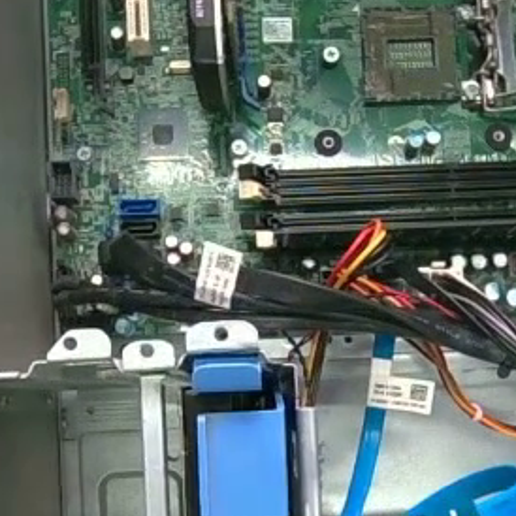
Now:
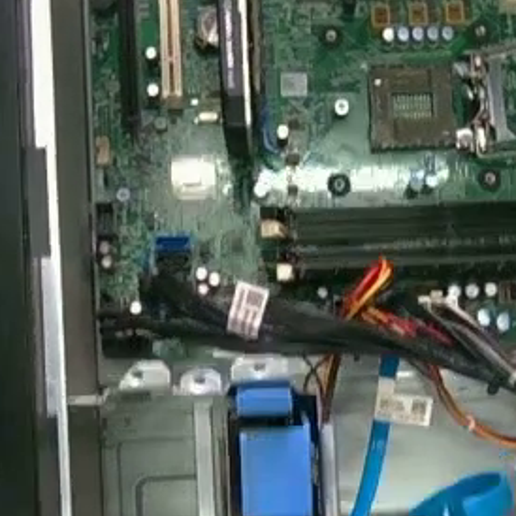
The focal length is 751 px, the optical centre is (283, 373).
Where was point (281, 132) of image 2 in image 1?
[262, 83]
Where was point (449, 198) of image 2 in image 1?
[452, 158]
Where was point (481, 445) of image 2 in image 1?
[491, 436]
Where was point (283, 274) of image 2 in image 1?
[264, 241]
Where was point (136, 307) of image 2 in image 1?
[97, 280]
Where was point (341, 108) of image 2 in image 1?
[331, 56]
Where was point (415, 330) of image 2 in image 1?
[414, 302]
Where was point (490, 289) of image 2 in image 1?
[499, 259]
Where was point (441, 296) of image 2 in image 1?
[444, 267]
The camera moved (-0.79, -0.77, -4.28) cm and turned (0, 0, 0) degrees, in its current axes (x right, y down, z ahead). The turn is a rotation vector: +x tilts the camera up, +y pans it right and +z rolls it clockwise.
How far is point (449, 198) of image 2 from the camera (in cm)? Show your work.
In image 1: (452, 158)
Lens distortion: small
With the camera's turn undone = (452, 158) rotated by (0, 0, 0) degrees = (452, 158)
Parallax in y = 158 - 198 = -40 px
Pixels from centre = 158 - 373 = -215 px
Depth = (focal length · move down - pixels from centre · move ahead) / parallax = (751 · (-0.77) - (-215) · (-4.28)) / (-40) = (-578.27 - 920.2) / (-40) = -1498.47 / (-40) = 37.5 cm
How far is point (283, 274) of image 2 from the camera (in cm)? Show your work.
In image 1: (264, 241)
Lens distortion: small
With the camera's turn undone = (264, 241) rotated by (0, 0, 0) degrees = (264, 241)
Parallax in y = 241 - 274 = -33 px
Pixels from centre = 241 - 373 = -132 px
Depth = (focal length · move down - pixels from centre · move ahead) / parallax = (751 · (-0.77) - (-132) · (-4.28)) / (-33) = (-578.27 - 564.96) / (-33) = -1143.23 / (-33) = 34.6 cm
